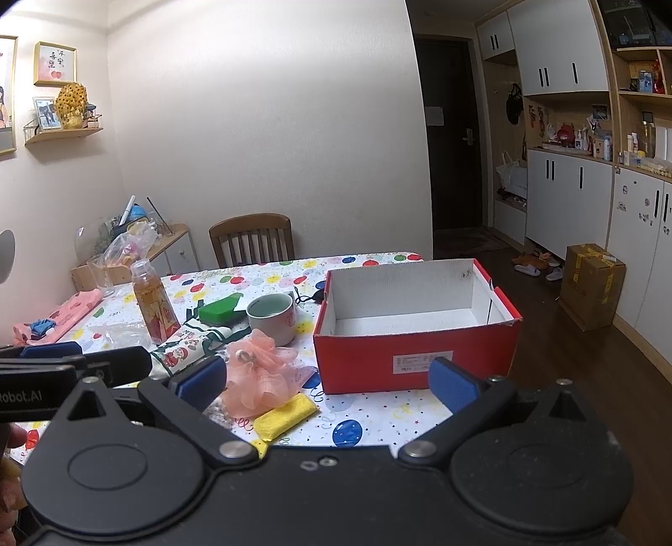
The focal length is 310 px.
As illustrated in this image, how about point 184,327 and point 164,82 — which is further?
point 164,82

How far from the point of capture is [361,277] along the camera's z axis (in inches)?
21.92

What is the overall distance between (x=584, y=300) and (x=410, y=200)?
3.896 feet

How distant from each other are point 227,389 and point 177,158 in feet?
4.526

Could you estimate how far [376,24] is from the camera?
1084mm

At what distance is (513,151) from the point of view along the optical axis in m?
2.503

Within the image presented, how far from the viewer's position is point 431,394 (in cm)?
39.5

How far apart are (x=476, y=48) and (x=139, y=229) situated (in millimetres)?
3185

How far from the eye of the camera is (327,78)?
121.2 centimetres

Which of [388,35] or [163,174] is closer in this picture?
[388,35]

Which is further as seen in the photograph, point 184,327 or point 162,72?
point 162,72

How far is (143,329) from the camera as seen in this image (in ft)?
1.889

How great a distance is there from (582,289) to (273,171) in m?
1.812

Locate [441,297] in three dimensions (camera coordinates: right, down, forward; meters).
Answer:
(0.206, 0.020, 0.557)

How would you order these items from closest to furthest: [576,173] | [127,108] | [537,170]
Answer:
[127,108], [576,173], [537,170]

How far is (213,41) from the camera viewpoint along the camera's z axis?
1.091m

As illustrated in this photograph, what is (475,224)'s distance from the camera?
10.060ft

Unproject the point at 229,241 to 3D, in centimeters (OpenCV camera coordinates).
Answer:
(-51.7, -22.7, 153.3)

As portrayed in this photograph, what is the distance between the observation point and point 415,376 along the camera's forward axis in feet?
1.291

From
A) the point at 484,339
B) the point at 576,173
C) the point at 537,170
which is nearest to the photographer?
the point at 484,339

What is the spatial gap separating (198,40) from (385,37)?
2.974ft

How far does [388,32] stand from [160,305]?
4.872ft

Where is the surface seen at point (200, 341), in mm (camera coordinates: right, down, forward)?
(-237, 101, 534)
